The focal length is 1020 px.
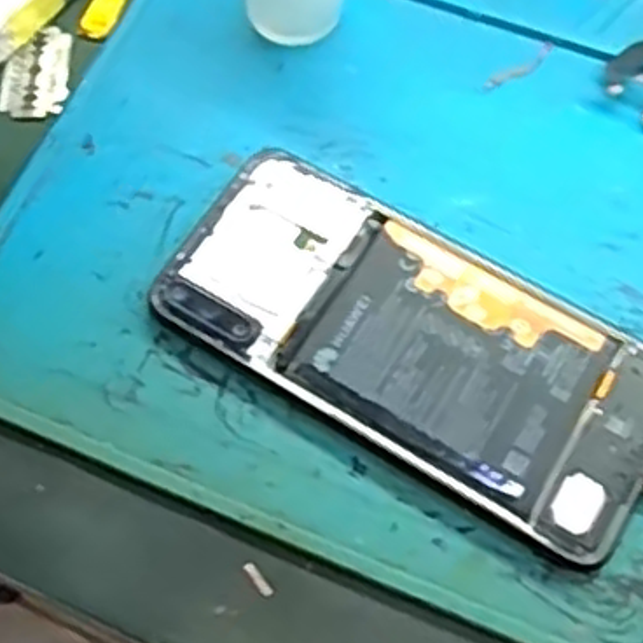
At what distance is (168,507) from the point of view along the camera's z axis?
303 millimetres

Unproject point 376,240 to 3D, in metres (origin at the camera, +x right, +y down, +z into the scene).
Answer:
(0.018, -0.027, 0.333)

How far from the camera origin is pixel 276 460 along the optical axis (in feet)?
1.008

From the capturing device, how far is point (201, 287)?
322 millimetres

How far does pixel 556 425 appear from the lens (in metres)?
0.308

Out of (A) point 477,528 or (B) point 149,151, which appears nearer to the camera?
(A) point 477,528

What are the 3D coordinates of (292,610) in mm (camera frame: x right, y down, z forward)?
(-9, 82, 292)

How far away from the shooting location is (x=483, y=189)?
0.351m

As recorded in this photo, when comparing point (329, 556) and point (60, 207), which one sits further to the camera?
point (60, 207)

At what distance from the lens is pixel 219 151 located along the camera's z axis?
0.353 m

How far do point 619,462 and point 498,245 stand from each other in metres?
0.080

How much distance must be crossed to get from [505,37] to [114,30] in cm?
14.5

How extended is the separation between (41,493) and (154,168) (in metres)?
0.117

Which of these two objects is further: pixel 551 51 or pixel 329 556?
pixel 551 51

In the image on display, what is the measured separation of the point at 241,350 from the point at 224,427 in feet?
0.079

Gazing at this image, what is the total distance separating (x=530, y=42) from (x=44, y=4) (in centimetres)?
17.9

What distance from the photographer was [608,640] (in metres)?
0.292

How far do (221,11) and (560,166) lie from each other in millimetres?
138

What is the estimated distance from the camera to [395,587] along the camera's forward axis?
296 millimetres

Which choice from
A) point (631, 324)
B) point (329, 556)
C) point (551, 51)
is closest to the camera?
point (329, 556)

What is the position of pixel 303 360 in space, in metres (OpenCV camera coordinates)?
(-0.006, 0.012, 0.314)

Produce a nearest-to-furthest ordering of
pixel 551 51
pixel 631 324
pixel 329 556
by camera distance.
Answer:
pixel 329 556 < pixel 631 324 < pixel 551 51

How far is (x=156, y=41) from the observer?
1.218 ft
